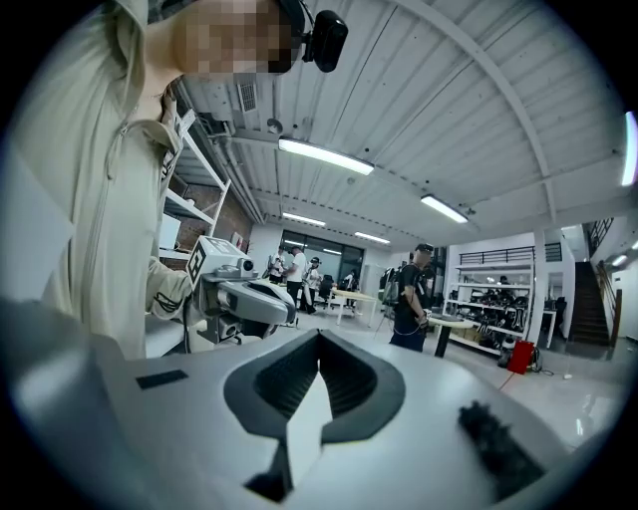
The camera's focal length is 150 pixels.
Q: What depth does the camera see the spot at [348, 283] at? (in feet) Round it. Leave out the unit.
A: 16
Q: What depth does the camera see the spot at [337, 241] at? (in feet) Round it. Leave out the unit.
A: 16
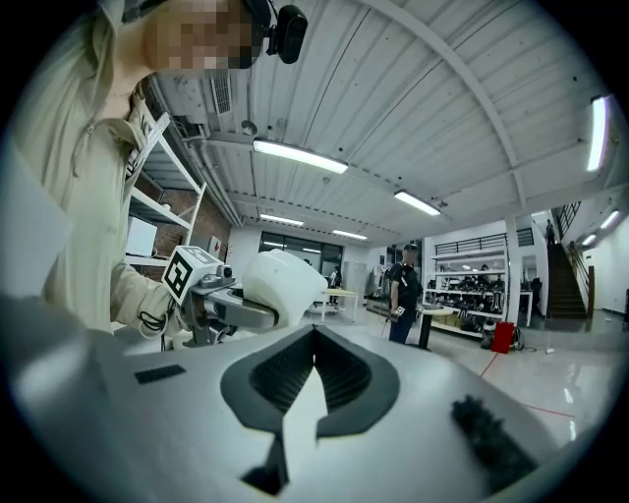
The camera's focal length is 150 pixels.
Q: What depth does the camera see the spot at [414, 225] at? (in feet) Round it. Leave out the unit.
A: 13
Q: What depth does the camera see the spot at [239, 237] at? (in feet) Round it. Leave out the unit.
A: 15
